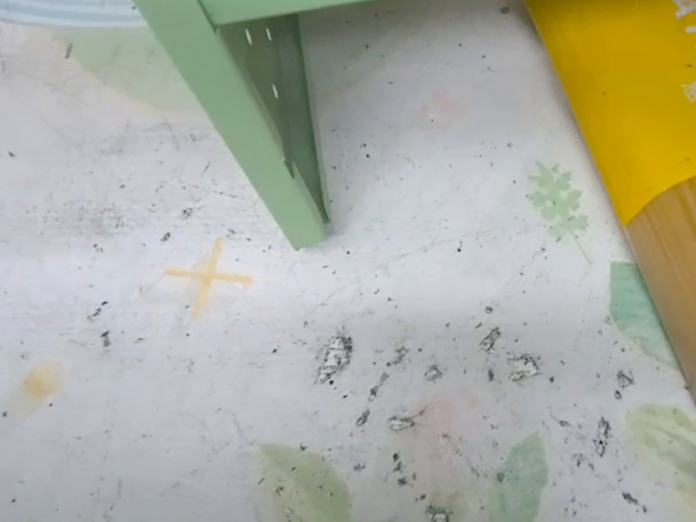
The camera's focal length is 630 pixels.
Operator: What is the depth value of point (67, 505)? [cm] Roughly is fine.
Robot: roughly 24 cm
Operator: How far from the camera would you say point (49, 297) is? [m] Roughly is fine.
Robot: roughly 0.28 m
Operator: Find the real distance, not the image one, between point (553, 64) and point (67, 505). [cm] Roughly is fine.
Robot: roughly 24 cm
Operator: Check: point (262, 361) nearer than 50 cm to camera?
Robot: yes
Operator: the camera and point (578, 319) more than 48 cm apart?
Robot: no
